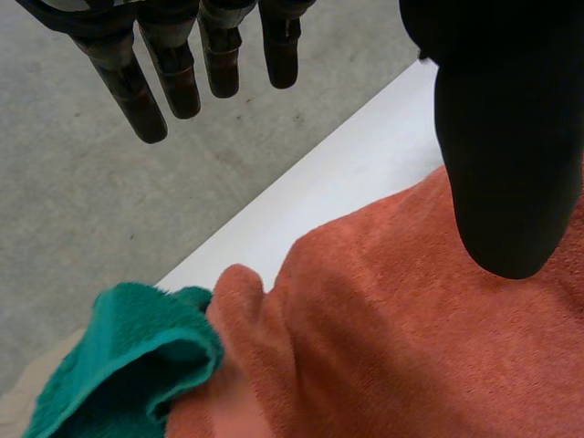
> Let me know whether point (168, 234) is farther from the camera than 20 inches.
yes
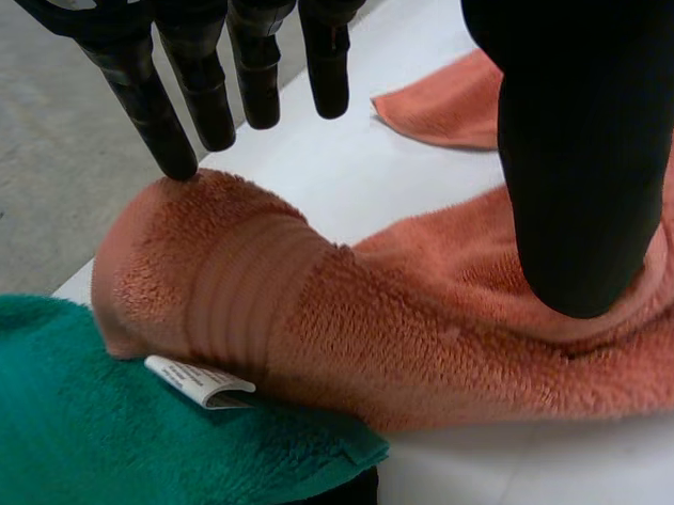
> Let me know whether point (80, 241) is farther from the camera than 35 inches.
no
